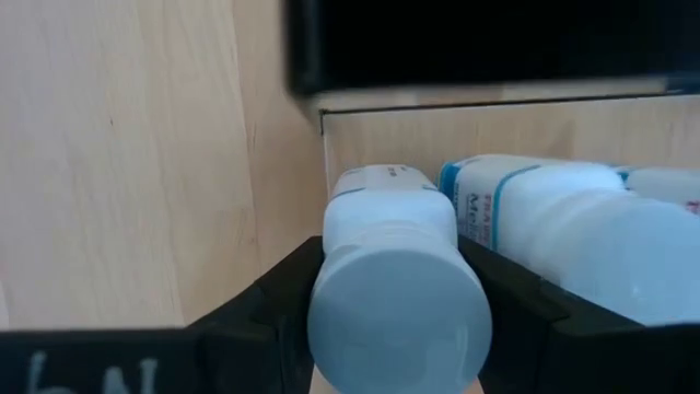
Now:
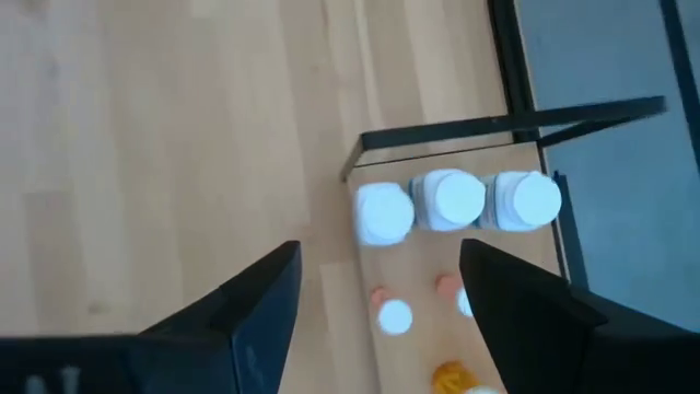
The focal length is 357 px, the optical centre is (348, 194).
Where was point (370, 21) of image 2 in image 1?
out of view
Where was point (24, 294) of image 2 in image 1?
out of view
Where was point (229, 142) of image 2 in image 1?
[85, 33]
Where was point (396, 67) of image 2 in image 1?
out of view
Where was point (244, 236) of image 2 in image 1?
[120, 228]
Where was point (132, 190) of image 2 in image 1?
out of view
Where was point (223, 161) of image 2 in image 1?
[75, 73]
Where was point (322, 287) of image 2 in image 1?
hidden
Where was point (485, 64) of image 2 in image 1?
out of view
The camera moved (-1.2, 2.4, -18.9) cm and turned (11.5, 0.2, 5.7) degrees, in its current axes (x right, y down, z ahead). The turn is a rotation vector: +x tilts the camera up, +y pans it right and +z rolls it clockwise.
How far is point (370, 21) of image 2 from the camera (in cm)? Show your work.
Match in image 1: out of view, so can't triangulate
Depth by eye: about 40.0 cm
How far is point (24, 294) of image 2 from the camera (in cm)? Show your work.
Match in image 1: out of view, so can't triangulate
Depth by eye: about 35.0 cm
